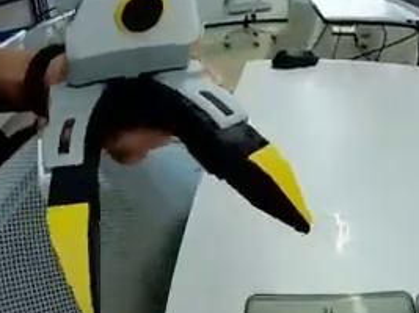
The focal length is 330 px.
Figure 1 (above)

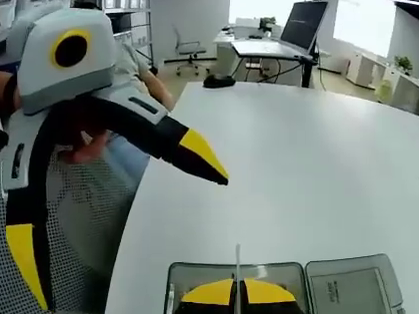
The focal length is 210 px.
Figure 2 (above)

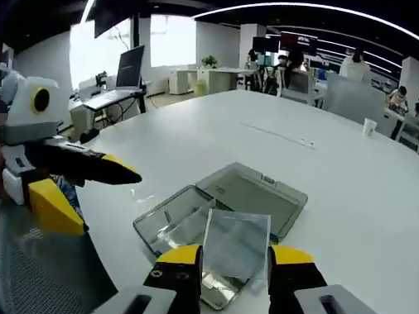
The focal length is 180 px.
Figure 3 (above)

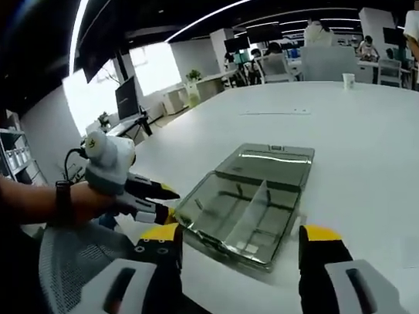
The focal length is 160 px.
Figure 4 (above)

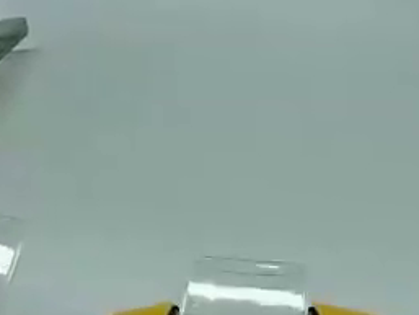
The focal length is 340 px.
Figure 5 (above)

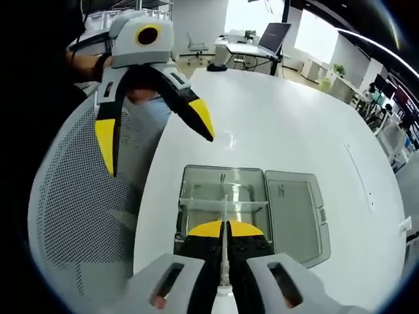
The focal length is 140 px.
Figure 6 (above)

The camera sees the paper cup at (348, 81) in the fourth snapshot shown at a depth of 52.8 cm.
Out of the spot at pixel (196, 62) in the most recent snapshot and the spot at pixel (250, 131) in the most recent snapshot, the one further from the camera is the spot at pixel (196, 62) in the most recent snapshot.
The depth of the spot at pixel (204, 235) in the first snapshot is 32.8 cm.
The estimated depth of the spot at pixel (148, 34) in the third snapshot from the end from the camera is 374.0 cm.
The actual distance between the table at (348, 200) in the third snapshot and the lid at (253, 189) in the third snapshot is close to 21.8 cm.
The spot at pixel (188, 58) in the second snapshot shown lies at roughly 421.4 cm from the camera.
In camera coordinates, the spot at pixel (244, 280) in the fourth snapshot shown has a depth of 15.5 cm.
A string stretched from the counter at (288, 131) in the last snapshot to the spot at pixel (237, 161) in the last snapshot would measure 18.6 cm.
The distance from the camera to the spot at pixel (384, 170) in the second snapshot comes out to 31.6 cm.
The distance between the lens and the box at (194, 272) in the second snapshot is 15.7 cm.
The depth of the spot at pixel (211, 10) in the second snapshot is 358.5 cm.
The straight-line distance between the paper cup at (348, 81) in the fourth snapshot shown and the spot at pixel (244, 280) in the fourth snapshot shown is 92.5 cm.
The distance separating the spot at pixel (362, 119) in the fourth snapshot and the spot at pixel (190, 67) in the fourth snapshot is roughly 607.5 cm.
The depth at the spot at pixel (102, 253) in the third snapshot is 21.1 cm.
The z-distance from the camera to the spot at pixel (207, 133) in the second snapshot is 41.1 cm.
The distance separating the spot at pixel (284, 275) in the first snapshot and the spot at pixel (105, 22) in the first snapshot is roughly 23.9 cm.
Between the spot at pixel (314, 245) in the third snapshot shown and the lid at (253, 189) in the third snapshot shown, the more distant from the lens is the lid at (253, 189) in the third snapshot shown.
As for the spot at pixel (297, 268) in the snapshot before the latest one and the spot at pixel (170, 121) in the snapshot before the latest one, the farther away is the spot at pixel (170, 121) in the snapshot before the latest one.
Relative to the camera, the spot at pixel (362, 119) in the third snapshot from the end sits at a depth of 31.4 cm.
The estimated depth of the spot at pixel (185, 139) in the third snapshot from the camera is 53.2 cm.
